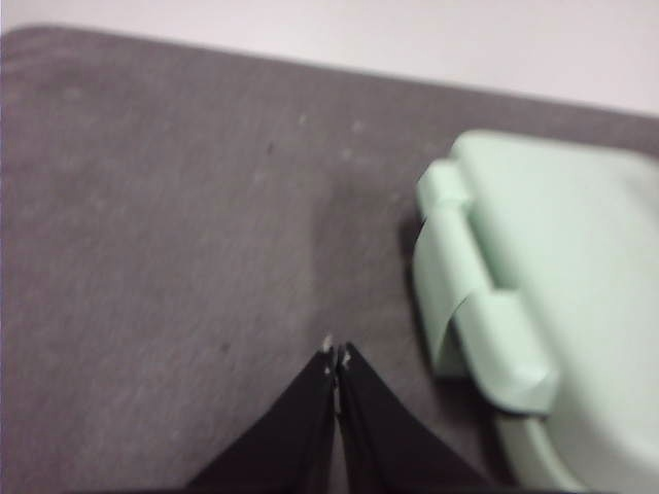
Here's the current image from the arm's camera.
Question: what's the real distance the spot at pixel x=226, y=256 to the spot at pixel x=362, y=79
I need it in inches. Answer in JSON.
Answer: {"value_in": 16.4}

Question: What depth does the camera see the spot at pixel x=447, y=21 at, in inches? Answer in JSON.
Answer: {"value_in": 25.3}

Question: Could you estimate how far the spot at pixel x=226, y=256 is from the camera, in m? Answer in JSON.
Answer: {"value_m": 0.324}

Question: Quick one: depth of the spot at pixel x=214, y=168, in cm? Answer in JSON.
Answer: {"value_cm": 40.8}

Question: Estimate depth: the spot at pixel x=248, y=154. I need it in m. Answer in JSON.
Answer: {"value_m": 0.436}

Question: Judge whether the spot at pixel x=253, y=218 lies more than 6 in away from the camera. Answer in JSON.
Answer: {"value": true}

